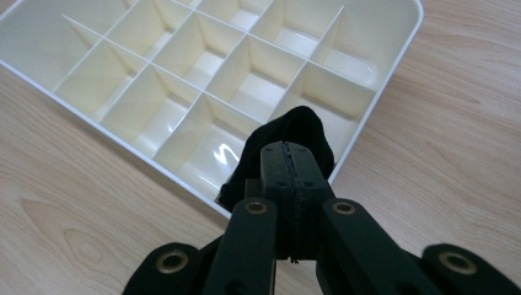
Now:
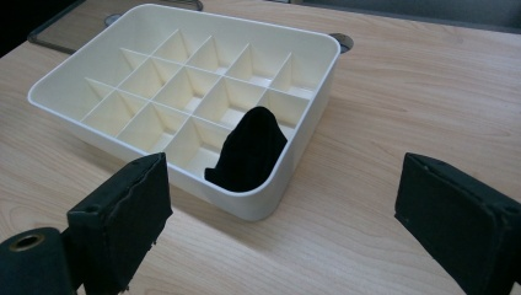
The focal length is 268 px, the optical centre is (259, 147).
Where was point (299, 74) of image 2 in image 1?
[347, 36]
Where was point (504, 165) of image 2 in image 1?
out of view
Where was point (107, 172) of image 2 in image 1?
[100, 144]
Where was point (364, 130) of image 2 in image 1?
[420, 124]
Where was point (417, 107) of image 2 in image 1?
[494, 98]
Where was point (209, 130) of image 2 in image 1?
[225, 111]
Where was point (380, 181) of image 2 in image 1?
[431, 196]
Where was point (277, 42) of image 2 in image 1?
out of view
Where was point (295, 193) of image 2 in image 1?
hidden
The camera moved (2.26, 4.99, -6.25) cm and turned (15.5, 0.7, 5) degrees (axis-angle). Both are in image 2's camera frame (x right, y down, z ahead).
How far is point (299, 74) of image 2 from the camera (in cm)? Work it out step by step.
Same point in image 1: (347, 36)
Lens distortion: small
With the camera's turn undone = (347, 36) rotated by (-15.5, -0.7, -5) degrees = (331, 108)
Parallax in y = 108 - 74 = 34 px
Pixels from centre = 108 - 147 = -39 px
Depth = (focal length * move down - pixels from centre * move ahead) / parallax = (268 * 4.99 - (-39) * (-6.25)) / 34 = (1337.32 - 243.75) / 34 = 1093.57 / 34 = 32.2 cm
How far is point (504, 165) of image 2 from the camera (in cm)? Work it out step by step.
Same point in image 1: out of view, so can't triangulate
Depth by eye ≈ 25.4 cm
